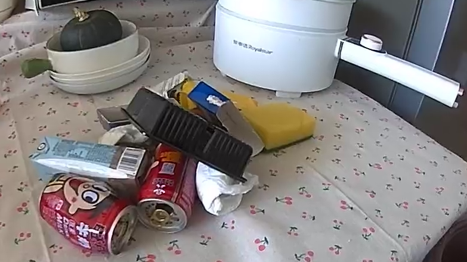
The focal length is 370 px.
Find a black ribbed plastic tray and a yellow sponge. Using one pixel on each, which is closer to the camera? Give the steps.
Black ribbed plastic tray: pixel (189, 130), depth ~ 30.5 cm
Yellow sponge: pixel (278, 118), depth ~ 44.9 cm
Comparison: 30.5 < 44.9
Answer: black ribbed plastic tray
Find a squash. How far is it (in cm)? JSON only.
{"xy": [92, 30], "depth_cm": 49.4}
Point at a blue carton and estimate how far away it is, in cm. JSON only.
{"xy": [87, 156], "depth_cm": 33.7}
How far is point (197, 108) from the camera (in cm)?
39.7
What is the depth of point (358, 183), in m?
0.408
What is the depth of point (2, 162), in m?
0.395
